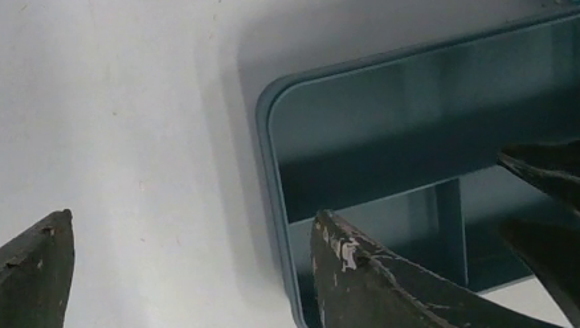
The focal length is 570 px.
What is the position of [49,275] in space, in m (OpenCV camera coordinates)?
(-0.052, 0.024, 0.118)

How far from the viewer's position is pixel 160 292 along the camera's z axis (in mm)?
320

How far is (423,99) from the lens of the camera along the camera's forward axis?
0.35 m

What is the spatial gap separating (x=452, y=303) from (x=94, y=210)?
0.785 ft

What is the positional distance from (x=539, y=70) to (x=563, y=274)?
14.2cm

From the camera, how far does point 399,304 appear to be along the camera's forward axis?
0.294ft

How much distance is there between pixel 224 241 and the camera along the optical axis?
32.6 cm

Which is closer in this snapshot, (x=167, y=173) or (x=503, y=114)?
(x=167, y=173)

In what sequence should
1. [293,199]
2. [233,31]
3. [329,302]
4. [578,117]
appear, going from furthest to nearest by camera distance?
[578,117] → [293,199] → [233,31] → [329,302]

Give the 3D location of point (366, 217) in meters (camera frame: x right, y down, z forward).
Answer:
(0.044, 0.032, 0.357)

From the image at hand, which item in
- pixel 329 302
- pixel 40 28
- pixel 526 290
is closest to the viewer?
pixel 329 302

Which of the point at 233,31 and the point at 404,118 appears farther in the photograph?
the point at 404,118

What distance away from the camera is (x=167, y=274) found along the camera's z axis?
1.045 ft

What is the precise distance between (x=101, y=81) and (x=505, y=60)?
23.7 cm

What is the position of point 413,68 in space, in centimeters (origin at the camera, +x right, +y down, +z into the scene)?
(6.9, -5.5, 34.0)

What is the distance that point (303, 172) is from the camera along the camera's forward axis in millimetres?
332

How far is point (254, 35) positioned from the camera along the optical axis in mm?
300

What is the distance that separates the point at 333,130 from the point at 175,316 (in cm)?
14.1

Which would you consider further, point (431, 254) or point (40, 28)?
point (431, 254)

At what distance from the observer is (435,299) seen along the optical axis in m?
0.09

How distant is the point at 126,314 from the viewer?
12.41 inches

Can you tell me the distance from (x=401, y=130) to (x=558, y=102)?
10.7 cm
